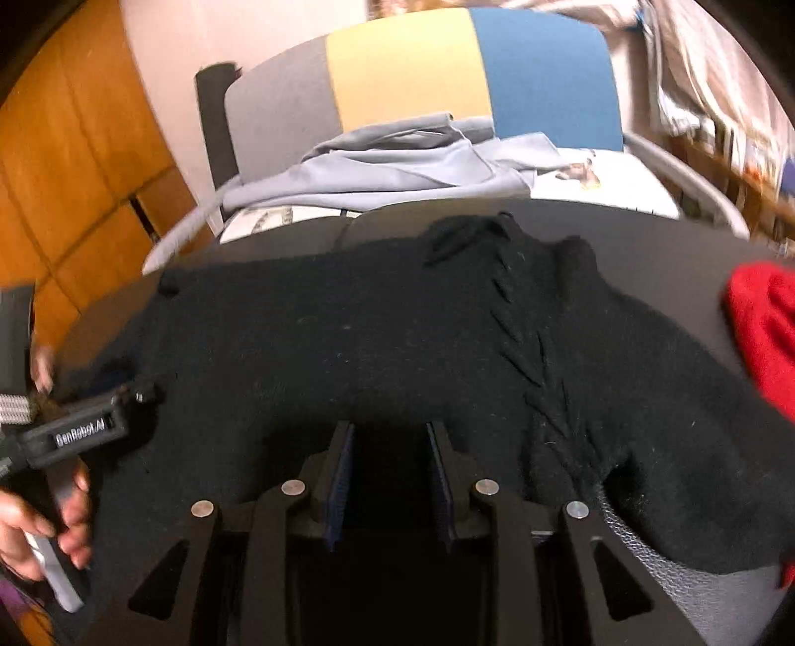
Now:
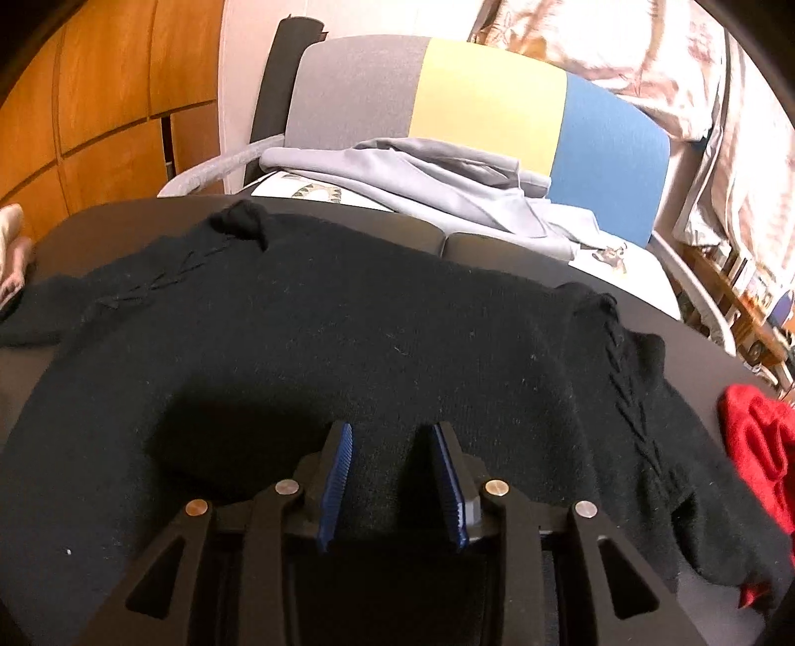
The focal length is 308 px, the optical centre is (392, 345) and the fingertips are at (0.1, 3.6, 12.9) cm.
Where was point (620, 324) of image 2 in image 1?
[515, 243]
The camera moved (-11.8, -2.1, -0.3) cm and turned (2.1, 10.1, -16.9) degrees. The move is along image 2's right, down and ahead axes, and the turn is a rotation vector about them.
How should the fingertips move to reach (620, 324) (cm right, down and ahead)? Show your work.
In image 1: (515, 243)
Lens distortion: too large to triangulate
Depth by eye ~ 19.5 cm
Right of the camera ~ 18.2 cm
Down from the camera ~ -1.6 cm
From the fingertips = (right, down, depth) - fingertips = (18.2, -1.6, 19.5) - (0.1, 3.6, 12.9) = (18.1, -5.2, 6.6) cm
Would closing now pinch that exact spot? no
